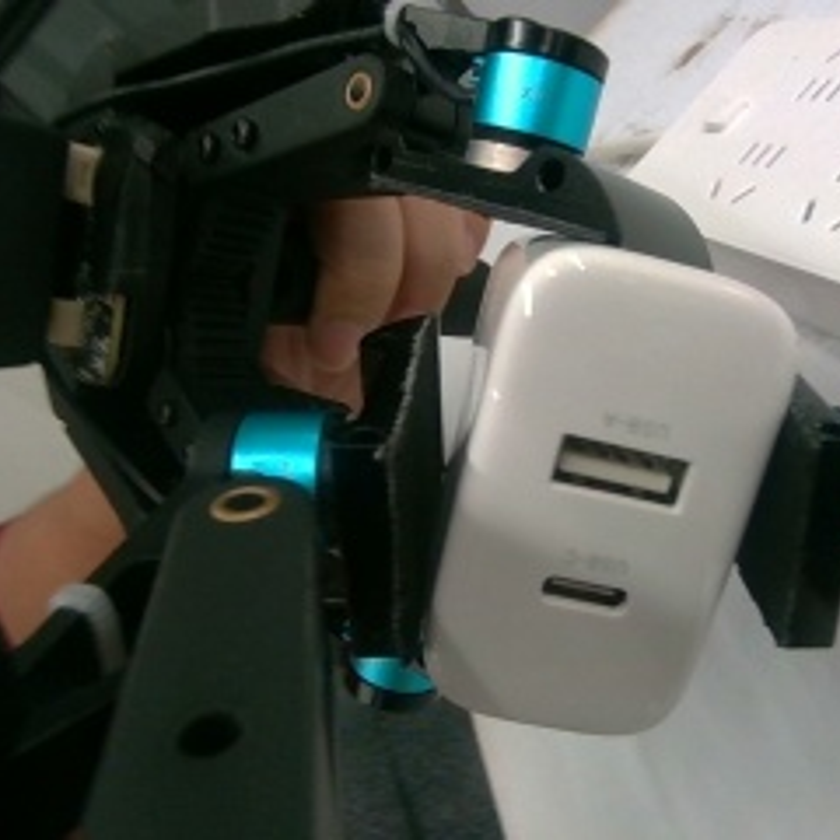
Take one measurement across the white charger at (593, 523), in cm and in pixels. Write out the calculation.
True span: about 5.6 cm
Endpoints: (543, 725), (659, 259)
Span in the image = sqrt((659 - 543)^2 + (725 - 259)^2) = 480 px
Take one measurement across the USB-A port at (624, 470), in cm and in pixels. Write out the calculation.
True span: about 1.4 cm
Endpoints: (557, 456), (680, 483)
Span in the image = sqrt((680 - 557)^2 + (483 - 456)^2) = 126 px
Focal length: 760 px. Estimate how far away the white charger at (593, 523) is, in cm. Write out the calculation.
Depth = focal length * true span / span in the image = 760 * 5.6 / 480 = 8.9 cm
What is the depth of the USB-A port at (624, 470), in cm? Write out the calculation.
Depth = focal length * true span / span in the image = 760 * 1.4 / 126 = 8.4 cm
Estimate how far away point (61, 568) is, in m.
0.29
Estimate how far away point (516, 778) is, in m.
0.19
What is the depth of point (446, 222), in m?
0.18
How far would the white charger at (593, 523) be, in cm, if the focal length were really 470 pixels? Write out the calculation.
Depth = focal length * true span / span in the image = 470 * 5.6 / 480 = 5.5 cm
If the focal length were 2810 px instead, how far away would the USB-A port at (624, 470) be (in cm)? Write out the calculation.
Depth = focal length * true span / span in the image = 2810 * 1.4 / 126 = 31.2 cm
